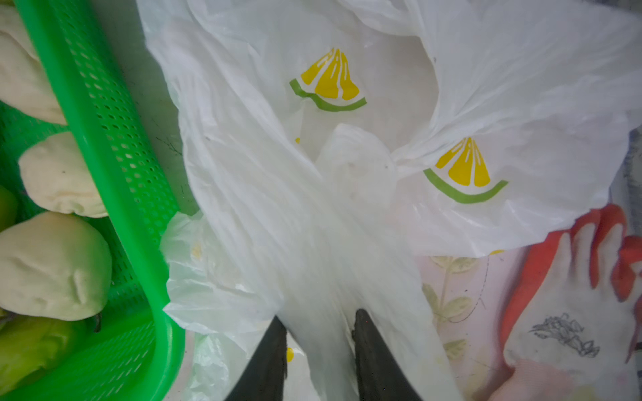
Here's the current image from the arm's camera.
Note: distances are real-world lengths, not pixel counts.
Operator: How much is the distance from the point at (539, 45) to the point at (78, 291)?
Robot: Approximately 33.1 centimeters.
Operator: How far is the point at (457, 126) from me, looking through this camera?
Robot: 11.1 centimeters from the camera.
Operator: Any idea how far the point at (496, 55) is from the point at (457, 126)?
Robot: Estimated: 3.2 centimeters.
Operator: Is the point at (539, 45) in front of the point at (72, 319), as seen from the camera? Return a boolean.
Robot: True
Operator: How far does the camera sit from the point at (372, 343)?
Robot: I'd say 7.4 centimeters.
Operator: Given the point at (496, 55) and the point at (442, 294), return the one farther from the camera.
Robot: I'd go with the point at (442, 294).
